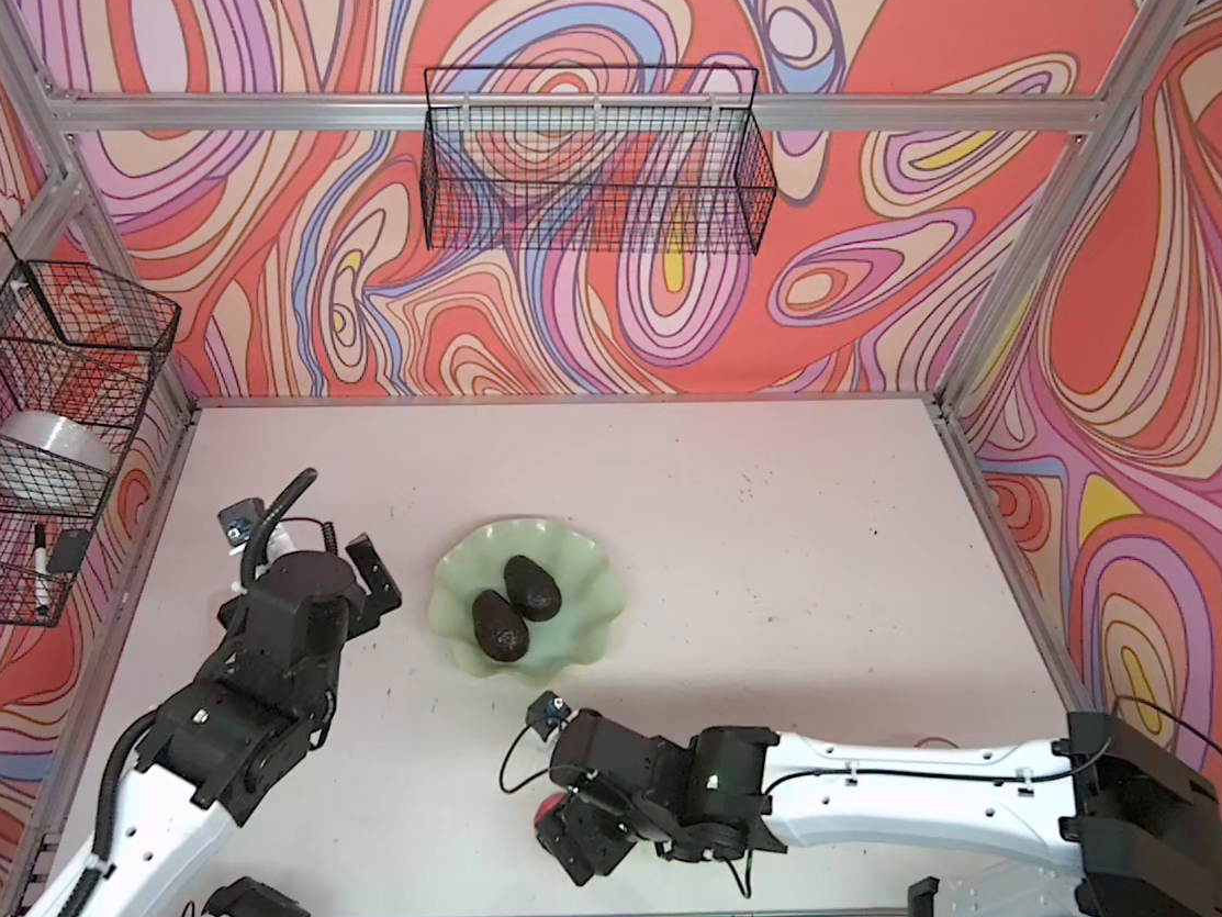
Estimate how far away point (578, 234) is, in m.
1.08
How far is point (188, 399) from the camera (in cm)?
124.4
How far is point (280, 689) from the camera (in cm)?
53.8
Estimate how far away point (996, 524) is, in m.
1.16
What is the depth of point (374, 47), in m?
0.89
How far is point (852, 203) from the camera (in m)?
1.05
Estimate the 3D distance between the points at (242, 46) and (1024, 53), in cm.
87.4
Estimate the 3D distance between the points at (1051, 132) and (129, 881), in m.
1.17
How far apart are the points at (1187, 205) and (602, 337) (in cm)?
68.7
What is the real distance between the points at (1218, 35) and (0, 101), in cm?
124.8
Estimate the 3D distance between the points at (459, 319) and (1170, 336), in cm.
84.5
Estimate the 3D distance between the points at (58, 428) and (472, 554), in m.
0.46
